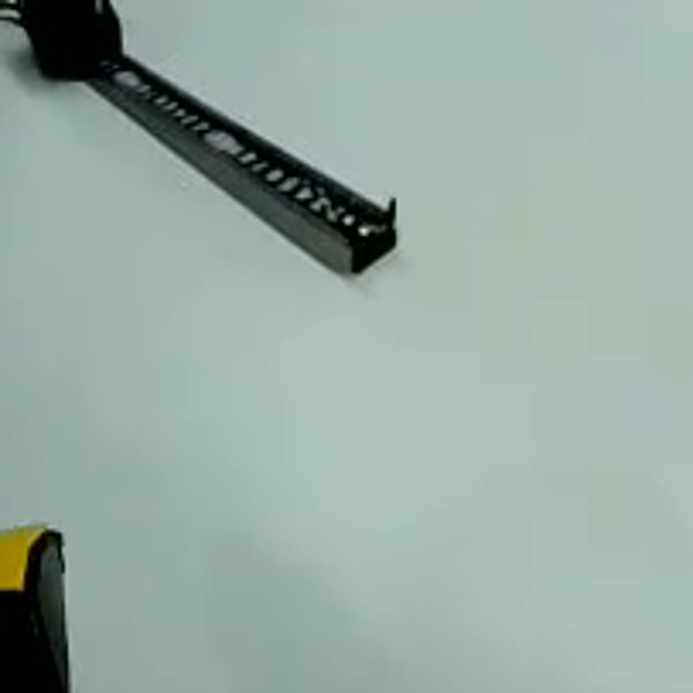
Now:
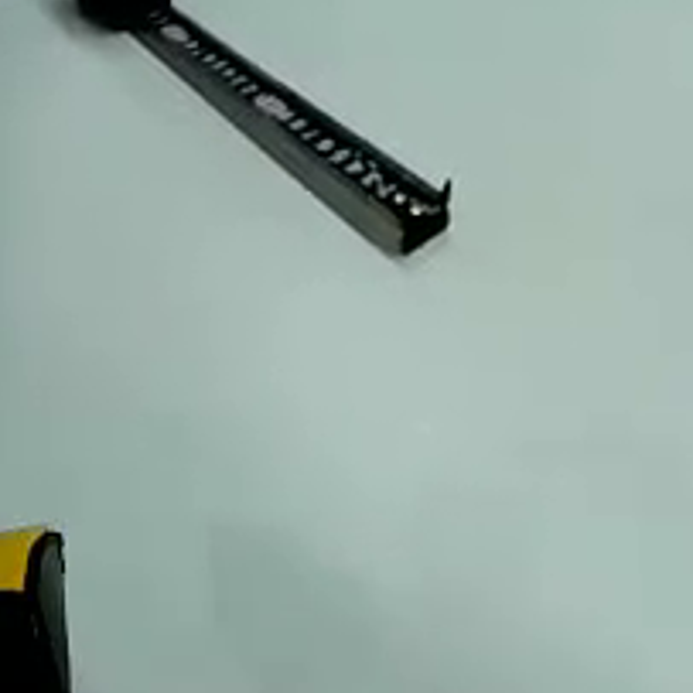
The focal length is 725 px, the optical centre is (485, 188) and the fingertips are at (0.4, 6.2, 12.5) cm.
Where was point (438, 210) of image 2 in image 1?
[385, 229]
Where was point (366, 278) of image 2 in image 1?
[325, 303]
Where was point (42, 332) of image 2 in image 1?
[13, 368]
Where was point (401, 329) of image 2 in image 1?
[360, 352]
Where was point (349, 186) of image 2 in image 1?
[301, 212]
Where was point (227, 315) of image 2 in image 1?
[190, 343]
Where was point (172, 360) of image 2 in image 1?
[140, 388]
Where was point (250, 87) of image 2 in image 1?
[201, 124]
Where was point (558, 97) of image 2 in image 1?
[501, 119]
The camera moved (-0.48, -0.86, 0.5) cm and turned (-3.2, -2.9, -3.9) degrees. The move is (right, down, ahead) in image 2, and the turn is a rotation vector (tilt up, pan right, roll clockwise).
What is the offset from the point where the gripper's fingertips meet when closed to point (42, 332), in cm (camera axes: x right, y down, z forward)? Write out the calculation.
Same point in image 1: (13, 368)
Lens distortion: too large to triangulate
Estimated depth ≈ 22.8 cm
Right of the camera ≈ -16.3 cm
Down from the camera ≈ 5.3 cm
Offset = (right, down, depth) - fingertips = (-16.3, 5.3, 22.8) - (0.4, 6.2, 12.5) = (-16.7, -0.9, 10.3) cm
Between the fingers? no
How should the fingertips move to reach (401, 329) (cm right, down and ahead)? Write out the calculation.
Same point in image 1: (360, 352)
Lens distortion: small
Without the rotation = (360, 352) rotated by (3.2, 2.9, 3.9) degrees = (389, 301)
Shift in y = 301 - 329 = -28 px
Pixels from centre = 301 - 188 = 113 px
Depth = (focal length · move down - pixels from centre · move ahead) / shift = (725 · (-0.86) - 113 · 0.5) / (-28) = (-623.5 - 56.5) / (-28) = -680 / (-28) = 24.3 cm
Right of the camera = (x - centre x) · depth / focal length = (401 - 485) · 24.3 / 725 = -2.8 cm
Down from the camera = (y - centre y) · depth / focal length = (329 - 188) · 24.3 / 725 = 4.7 cm
Offset = (right, down, depth) - fingertips = (-2.8, 4.7, 24.3) - (0.4, 6.2, 12.5) = (-3.2, -1.5, 11.8) cm
Between the fingers? no
